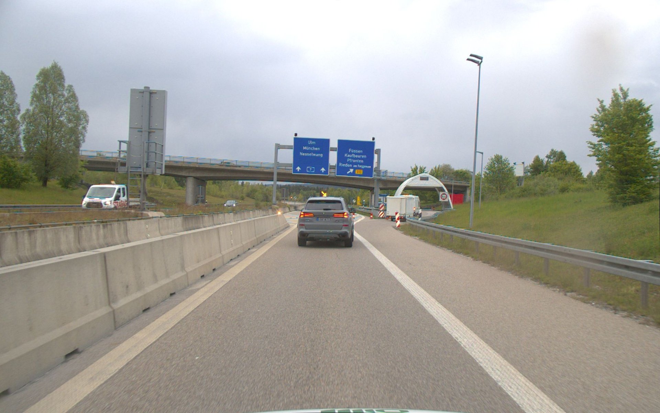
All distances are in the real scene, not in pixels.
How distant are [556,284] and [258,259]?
7802 mm

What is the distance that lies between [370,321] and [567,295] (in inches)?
176

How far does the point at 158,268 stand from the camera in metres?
8.42

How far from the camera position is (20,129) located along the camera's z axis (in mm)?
61444

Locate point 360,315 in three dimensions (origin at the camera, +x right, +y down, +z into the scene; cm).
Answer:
(34, 148, 765)

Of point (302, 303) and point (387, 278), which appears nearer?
point (302, 303)

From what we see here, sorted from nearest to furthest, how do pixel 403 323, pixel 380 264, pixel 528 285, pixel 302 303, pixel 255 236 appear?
pixel 403 323
pixel 302 303
pixel 528 285
pixel 380 264
pixel 255 236

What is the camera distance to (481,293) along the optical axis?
9.87 metres

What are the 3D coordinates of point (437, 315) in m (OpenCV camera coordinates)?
(1.45, 1.52, 7.90)

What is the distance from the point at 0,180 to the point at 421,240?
4854 cm

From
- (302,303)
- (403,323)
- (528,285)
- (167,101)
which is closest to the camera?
(403,323)

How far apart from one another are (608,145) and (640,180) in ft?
7.53

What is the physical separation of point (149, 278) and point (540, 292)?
680cm

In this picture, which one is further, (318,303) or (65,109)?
(65,109)

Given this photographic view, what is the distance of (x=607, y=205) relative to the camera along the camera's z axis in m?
30.0

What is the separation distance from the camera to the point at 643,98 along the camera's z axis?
30038 mm

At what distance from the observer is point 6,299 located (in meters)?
4.43

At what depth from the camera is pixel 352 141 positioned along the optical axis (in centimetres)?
7947

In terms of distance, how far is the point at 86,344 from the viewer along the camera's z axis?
5.61 meters

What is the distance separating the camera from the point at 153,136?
883 inches

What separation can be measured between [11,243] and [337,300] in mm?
7100

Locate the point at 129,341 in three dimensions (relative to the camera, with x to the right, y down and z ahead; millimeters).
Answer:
(-2240, 1434, 6021)

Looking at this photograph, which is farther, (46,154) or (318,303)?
(46,154)
